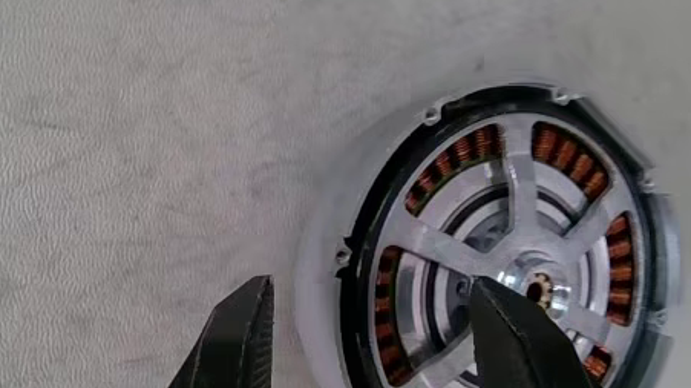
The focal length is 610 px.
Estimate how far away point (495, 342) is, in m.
0.088
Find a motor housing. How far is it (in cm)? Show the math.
Location: (336, 304)
Edge pixels: (315, 378), (650, 177)
Size in the image = sqrt((650 - 315)**2 + (378 - 177)**2) = 391 px
Real size ~ 9.6 cm
Depth = focal length * real size / size in the image = 610 * 9.6 / 391 = 15.0 cm
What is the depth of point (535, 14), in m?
0.180
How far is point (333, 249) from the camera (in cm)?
13.8
